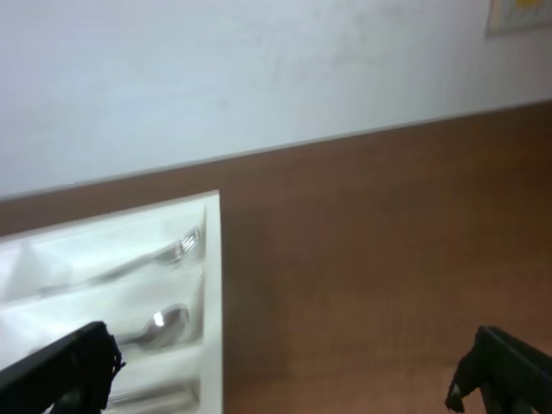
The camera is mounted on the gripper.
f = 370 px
farther item, the point at 444,25 vs the point at 73,198 = point at 73,198
the point at 535,135 depth estimate (cm) = 56
more remote of the point at 355,163 and the point at 546,222 = point at 355,163
depth to the point at 518,151 (cm) = 54
lens-to-point at 144,215 distance (cm) = 51
the point at 535,135 ↔ the point at 444,25 distance (cm) = 22
